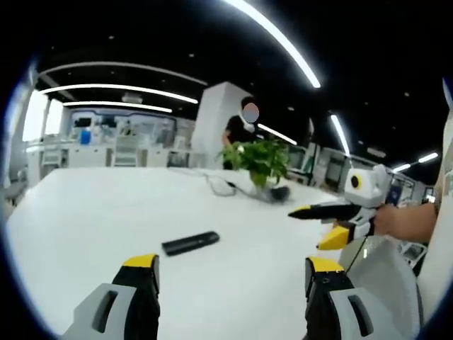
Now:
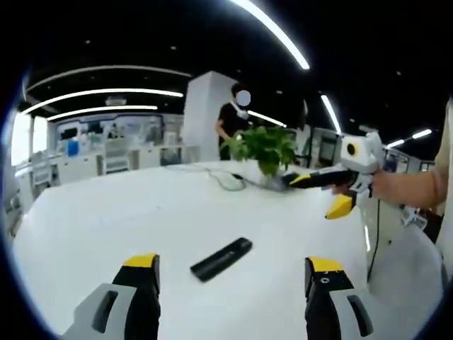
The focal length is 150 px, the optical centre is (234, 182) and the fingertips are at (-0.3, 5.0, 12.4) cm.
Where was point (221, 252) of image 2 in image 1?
[190, 238]
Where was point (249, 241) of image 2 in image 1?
[218, 236]
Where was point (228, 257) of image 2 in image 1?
[196, 244]
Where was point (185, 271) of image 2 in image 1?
[158, 247]
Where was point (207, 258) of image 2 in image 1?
[178, 240]
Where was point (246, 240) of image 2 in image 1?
[216, 234]
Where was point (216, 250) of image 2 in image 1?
[187, 236]
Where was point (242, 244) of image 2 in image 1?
[211, 237]
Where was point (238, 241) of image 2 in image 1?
[208, 233]
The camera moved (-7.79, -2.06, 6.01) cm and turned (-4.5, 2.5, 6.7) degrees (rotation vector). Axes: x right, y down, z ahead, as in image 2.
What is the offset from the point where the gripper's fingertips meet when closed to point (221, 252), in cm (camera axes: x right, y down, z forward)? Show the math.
In image 1: (190, 238)
Lens distortion: small
Without the rotation = (190, 238) rotated by (4.5, -2.5, -6.7) degrees = (190, 231)
Disparity in x = 190 − 221 = -31 px
Pixels from centre = 190 − 234 = -44 px
Depth = (focal length × move right − pixels from centre × move ahead) ÷ disparity = (150 × (-7.79) − (-44) × 6.01) ÷ (-31) = (-1168.5 − (-264.44)) ÷ (-31) = -904.06 ÷ (-31) = 29.2 cm
Right of the camera ≈ -2.8 cm
Down from the camera ≈ 14.7 cm
Offset = (right, down, depth) − fingertips = (-2.8, 14.7, 29.2) − (-0.3, 5.0, 12.4) = (-2.5, 9.7, 16.8) cm
Between the fingers? no
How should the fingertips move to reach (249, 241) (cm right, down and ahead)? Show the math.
In image 1: (218, 236)
Lens distortion: small
Without the rotation = (218, 236) rotated by (4.5, -2.5, -6.7) degrees = (217, 225)
Disparity in x = 217 − 249 = -32 px
Pixels from centre = 217 − 234 = -17 px
Depth = (focal length × move right − pixels from centre × move ahead) ÷ disparity = (150 × (-7.79) − (-17) × 6.01) ÷ (-32) = (-1168.5 − (-102.17)) ÷ (-32) = -1066.33 ÷ (-32) = 33.3 cm
Right of the camera ≈ 3.6 cm
Down from the camera ≈ 13.9 cm
Offset = (right, down, depth) − fingertips = (3.6, 13.9, 33.3) − (-0.3, 5.0, 12.4) = (3.9, 8.9, 20.9) cm
Between the fingers? no
